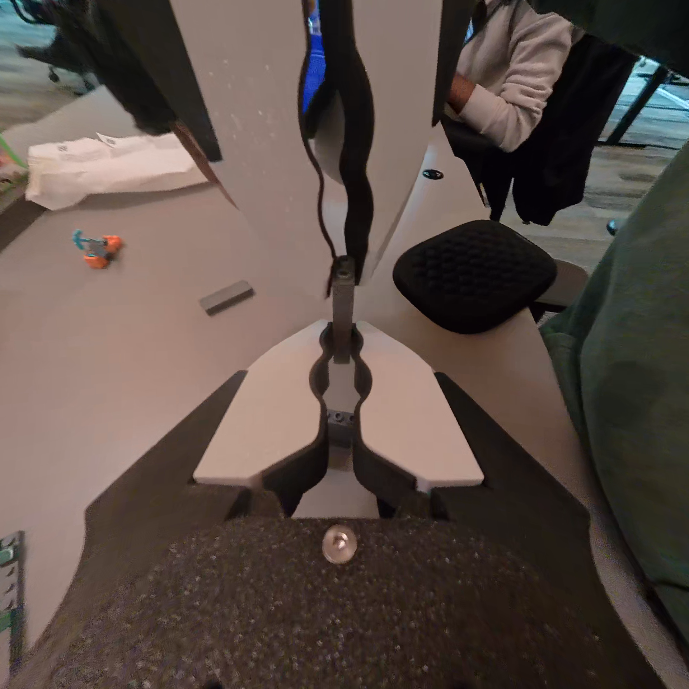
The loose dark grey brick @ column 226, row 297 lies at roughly 283 millimetres from the camera.
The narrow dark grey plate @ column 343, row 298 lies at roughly 107 millimetres from the camera.
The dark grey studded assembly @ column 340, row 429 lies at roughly 168 millimetres from the camera.
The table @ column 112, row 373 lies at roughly 238 millimetres from the camera.
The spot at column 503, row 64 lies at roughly 671 millimetres from the camera.
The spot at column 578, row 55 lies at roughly 622 millimetres from the camera.
